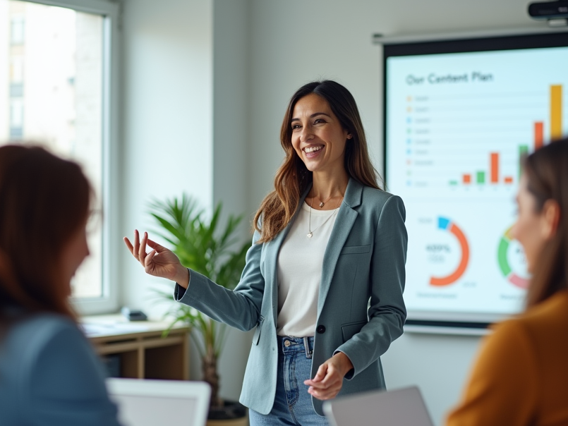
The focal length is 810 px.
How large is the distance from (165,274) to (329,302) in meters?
0.48

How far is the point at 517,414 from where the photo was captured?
1.13 meters

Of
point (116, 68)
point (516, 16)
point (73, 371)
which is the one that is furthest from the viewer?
point (116, 68)

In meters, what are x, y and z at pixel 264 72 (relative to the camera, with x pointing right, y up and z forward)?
(-0.12, 0.84, 4.86)

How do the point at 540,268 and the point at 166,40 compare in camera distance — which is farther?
the point at 166,40

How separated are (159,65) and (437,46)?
163 cm

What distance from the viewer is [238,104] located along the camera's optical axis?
4807 millimetres

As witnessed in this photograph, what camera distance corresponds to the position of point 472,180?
13.8 ft

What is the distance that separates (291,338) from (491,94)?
7.49ft

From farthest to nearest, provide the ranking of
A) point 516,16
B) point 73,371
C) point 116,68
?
point 116,68, point 516,16, point 73,371

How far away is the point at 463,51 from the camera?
4197mm

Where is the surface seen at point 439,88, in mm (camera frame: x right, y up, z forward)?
(826, 663, 4276)

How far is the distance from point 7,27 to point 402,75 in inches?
83.9

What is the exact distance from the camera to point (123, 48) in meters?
4.92

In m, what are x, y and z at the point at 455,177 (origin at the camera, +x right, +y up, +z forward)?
(0.91, 0.19, 4.24)

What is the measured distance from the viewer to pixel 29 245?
113cm

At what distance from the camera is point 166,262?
2351 millimetres

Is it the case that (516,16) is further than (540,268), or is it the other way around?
(516,16)

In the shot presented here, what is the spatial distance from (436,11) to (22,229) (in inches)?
141

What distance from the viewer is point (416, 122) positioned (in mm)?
4320

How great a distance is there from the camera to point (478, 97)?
4184 millimetres

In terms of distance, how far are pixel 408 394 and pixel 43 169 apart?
2.87ft

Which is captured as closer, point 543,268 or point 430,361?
point 543,268
